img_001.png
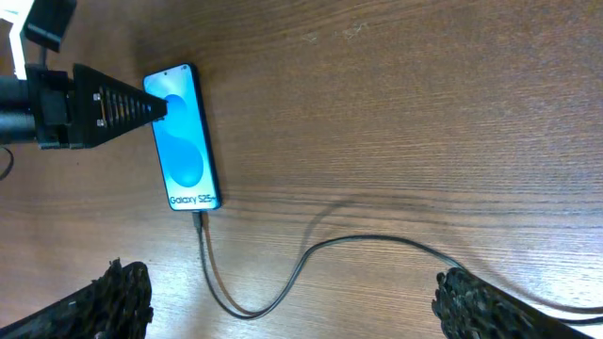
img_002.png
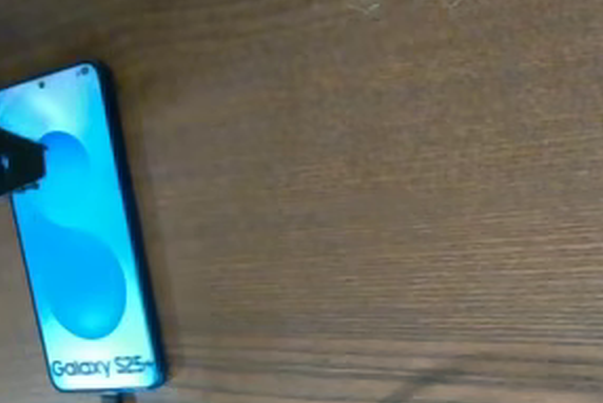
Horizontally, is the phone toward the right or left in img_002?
left
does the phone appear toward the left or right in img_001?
left
